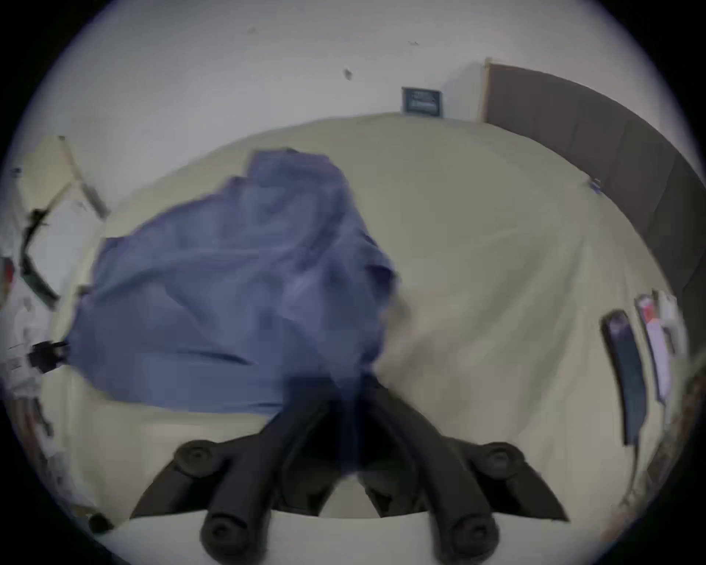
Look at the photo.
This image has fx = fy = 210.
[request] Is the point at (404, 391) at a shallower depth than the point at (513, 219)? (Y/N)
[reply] Y.
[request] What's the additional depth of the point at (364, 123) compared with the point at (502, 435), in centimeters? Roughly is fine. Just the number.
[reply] 46
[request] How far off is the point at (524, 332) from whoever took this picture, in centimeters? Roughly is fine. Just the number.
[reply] 12
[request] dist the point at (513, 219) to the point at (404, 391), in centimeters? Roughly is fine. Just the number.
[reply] 22
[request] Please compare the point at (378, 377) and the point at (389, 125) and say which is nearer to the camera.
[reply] point at (378, 377)
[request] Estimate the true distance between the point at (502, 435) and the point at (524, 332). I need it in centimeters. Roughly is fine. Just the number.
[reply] 8
